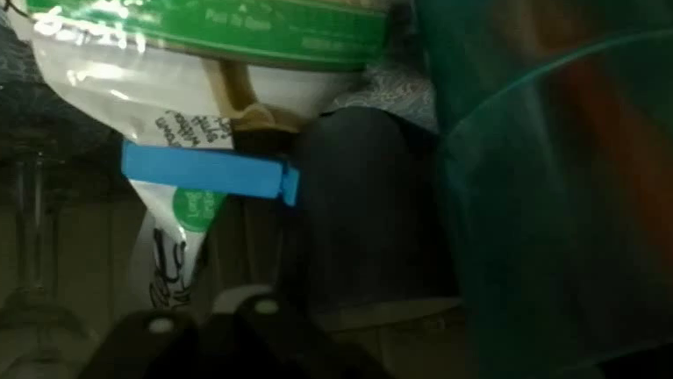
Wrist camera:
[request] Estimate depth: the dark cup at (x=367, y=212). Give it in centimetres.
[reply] Roughly 29.7 cm from the viewpoint.
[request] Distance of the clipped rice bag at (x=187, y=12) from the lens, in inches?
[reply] The clipped rice bag at (x=187, y=12) sits about 6.8 in away.
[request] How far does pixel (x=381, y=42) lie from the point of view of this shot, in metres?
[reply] The depth is 0.206 m.
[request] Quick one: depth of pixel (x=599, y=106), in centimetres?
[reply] Around 13.4 cm.
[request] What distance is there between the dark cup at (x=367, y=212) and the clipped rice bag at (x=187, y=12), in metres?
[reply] Around 0.147 m.
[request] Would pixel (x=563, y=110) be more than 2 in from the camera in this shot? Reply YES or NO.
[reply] YES
